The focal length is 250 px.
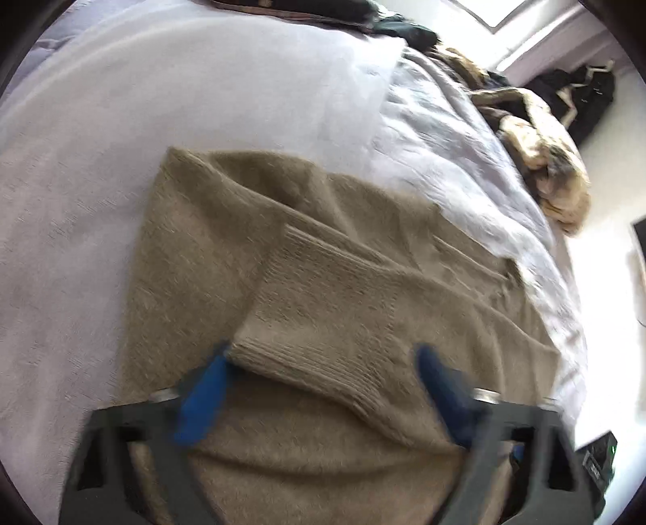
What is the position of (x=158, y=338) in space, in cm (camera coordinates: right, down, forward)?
(-7.1, 2.7, 8.7)

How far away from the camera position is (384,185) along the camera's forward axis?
174mm

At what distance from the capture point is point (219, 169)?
119 millimetres

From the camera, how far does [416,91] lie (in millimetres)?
297

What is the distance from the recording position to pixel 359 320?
0.118 meters

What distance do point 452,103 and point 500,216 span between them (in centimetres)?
26.6

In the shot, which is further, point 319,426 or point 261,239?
point 261,239

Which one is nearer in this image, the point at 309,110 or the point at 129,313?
the point at 129,313

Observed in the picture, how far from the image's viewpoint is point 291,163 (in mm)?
137

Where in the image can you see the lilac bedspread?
[81, 182]

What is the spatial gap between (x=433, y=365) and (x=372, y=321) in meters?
0.042

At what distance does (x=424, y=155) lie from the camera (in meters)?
0.219

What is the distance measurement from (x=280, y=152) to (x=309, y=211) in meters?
0.046

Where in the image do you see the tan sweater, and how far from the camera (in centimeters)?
[194,250], 10.2 centimeters

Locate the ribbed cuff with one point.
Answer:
[307,376]

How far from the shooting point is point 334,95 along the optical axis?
189 mm

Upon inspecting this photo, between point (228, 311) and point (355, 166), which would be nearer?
point (228, 311)

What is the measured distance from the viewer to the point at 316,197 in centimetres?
13.7

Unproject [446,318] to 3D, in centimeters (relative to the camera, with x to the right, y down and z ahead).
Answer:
(8.0, 2.9, 14.8)

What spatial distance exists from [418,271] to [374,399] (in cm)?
8.6
